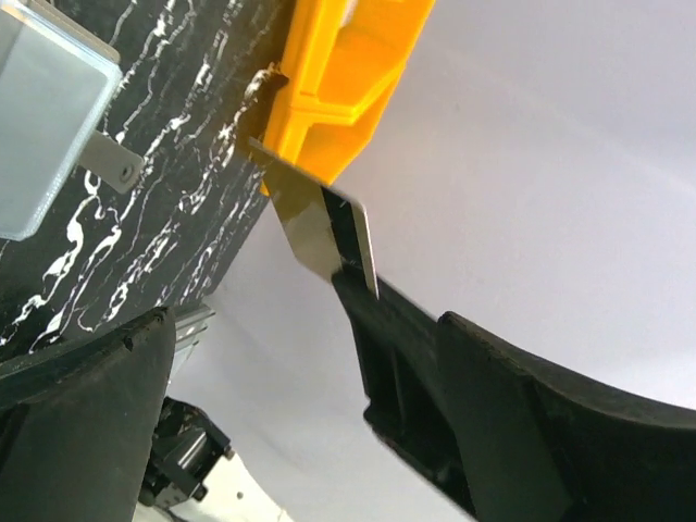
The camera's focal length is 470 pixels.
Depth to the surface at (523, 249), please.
Its depth is about 66.3 cm.

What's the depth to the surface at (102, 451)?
The camera is 9.5 cm from the surface at (102, 451).

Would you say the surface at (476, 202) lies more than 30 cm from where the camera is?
yes

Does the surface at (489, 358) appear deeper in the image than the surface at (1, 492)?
yes

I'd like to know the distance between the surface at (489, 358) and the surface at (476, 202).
Around 58.6 cm, point to point.

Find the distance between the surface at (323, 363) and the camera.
Looks like 70.5 cm.

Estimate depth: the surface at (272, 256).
Maybe 69.8 cm.

